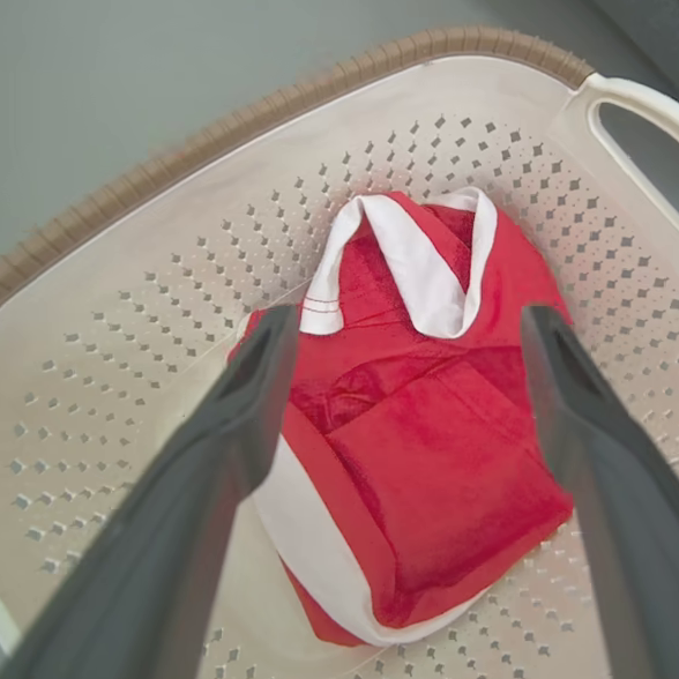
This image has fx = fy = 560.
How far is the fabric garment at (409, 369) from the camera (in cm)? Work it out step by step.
Real size: about 21.8 cm
Edge pixels: (405, 197), (416, 639)
Apparent size = sqrt((416 - 405)^2 + (639 - 197)^2) = 442 px
Distance from the camera = focal length * real size / apparent size = 560 * 21.8 / 442 = 27.6 cm
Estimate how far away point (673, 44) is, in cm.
34.3
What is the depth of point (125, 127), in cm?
35.2
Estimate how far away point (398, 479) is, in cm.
28.1
